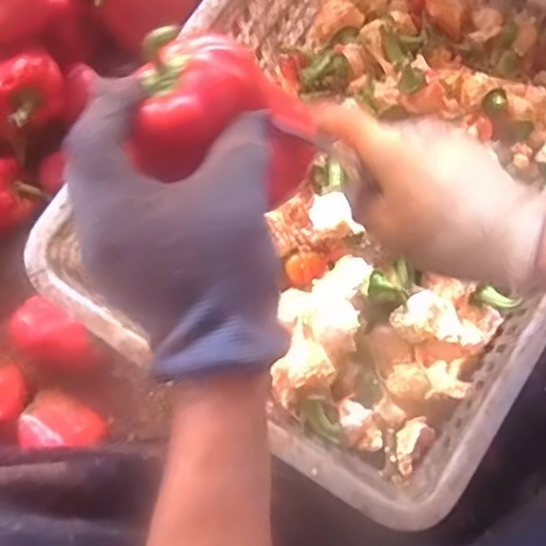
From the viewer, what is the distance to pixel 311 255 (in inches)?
21.52

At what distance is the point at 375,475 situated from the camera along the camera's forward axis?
490 millimetres

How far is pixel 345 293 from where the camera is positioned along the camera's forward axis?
0.511 m

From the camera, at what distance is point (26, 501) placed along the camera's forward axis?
1.108 feet

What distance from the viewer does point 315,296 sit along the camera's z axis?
521 millimetres

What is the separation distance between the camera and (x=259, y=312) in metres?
0.312

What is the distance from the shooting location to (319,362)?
0.491m

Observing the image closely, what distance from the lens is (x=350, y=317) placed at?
1.667 ft

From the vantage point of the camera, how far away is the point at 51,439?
685 mm

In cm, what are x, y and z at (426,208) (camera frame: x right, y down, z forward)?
(8.8, -3.8, 34.3)
